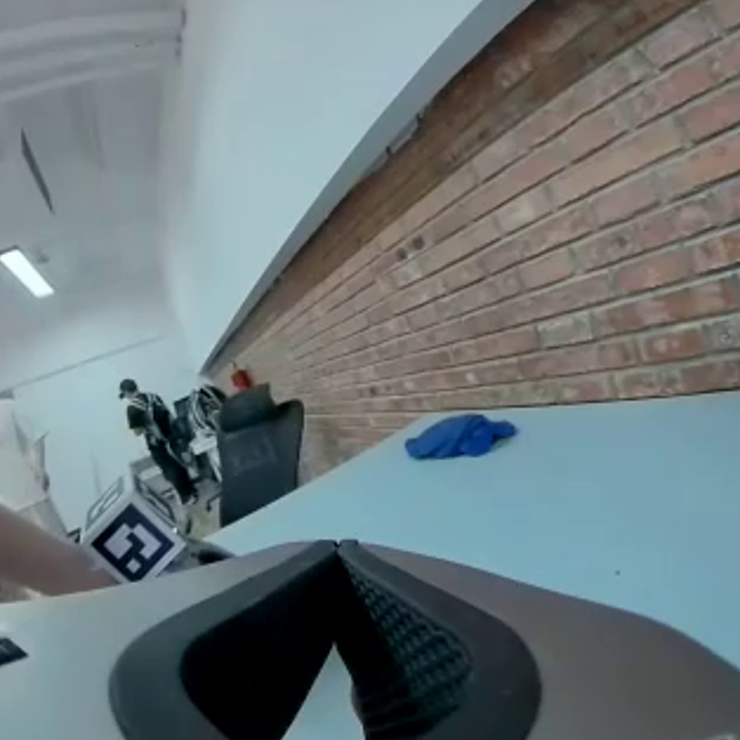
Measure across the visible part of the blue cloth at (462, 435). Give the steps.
True size ≈ 19.9 cm
Opposite edges: (410, 439), (514, 432)
Size in pixels = √((514 − 410)² + (439 − 432)²) = 104 px
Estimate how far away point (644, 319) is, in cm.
47.2
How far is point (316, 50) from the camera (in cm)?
67.7
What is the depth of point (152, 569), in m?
0.252
